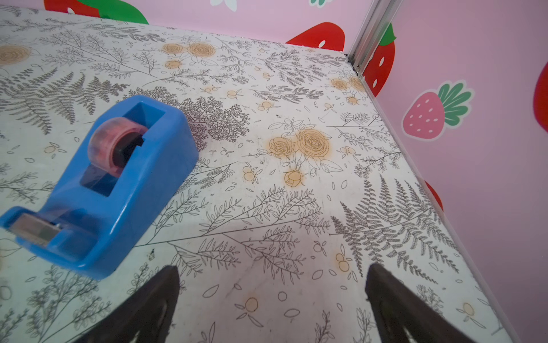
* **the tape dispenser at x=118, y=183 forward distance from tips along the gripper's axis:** 44 mm.
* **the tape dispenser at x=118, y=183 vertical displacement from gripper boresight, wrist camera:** Up by 24 mm.
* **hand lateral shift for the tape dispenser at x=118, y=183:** Left by 100 mm.
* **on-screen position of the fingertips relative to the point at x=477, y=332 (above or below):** Above.
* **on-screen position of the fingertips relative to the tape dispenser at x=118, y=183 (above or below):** Below.
